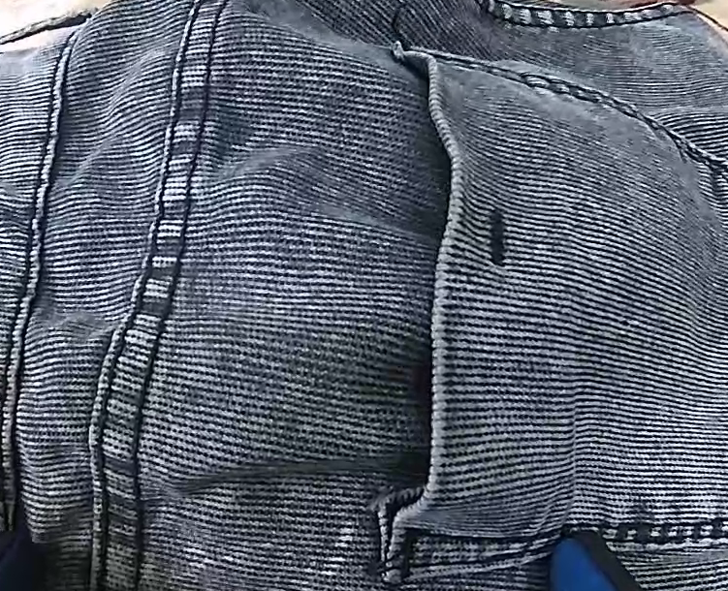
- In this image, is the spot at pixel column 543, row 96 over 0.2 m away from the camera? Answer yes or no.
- no
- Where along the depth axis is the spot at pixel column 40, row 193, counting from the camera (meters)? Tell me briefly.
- 0.119 m.
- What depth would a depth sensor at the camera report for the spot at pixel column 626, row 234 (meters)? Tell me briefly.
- Close to 0.112 m.
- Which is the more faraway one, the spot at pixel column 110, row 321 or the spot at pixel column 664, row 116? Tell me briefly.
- The spot at pixel column 664, row 116.
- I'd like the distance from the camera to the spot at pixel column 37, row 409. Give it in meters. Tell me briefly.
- 0.099 m.
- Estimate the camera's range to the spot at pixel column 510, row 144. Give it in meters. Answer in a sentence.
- Its depth is about 0.109 m.
